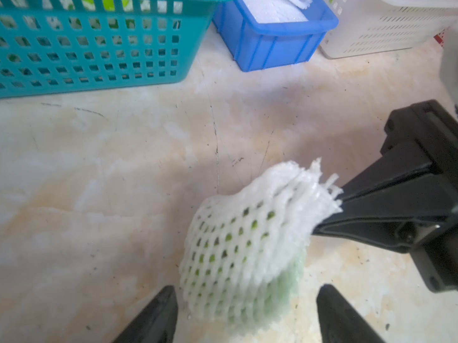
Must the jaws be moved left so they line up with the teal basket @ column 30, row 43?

yes

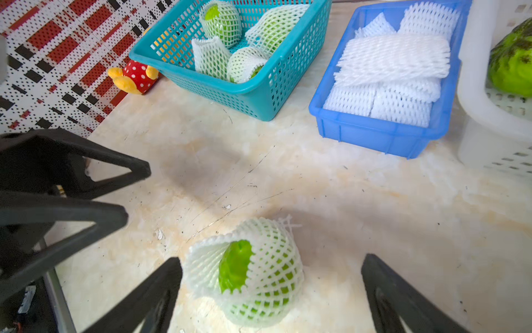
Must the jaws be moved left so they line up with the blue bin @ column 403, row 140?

no

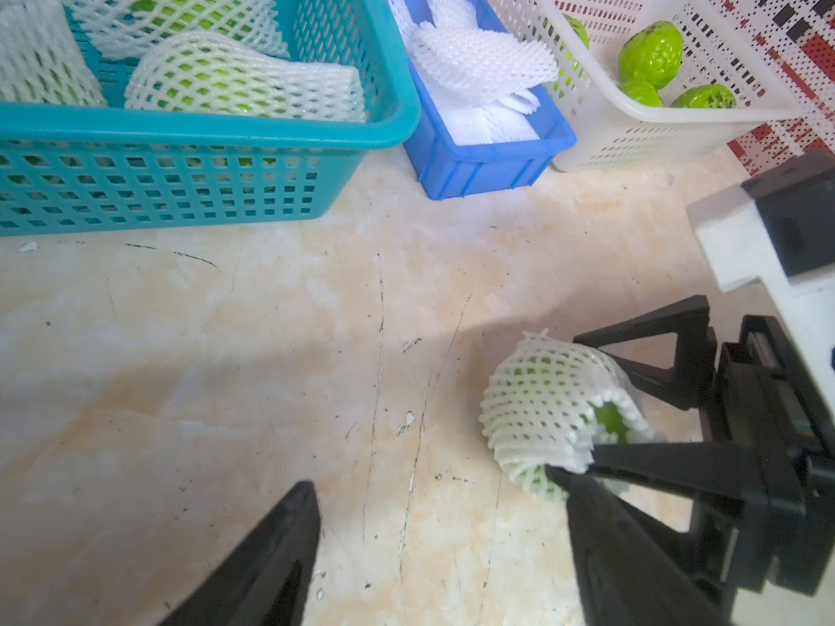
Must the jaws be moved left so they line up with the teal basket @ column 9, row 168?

yes

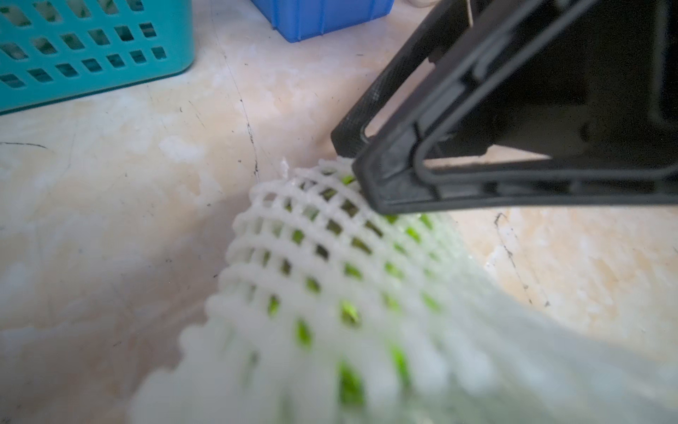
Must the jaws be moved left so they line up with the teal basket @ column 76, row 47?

yes

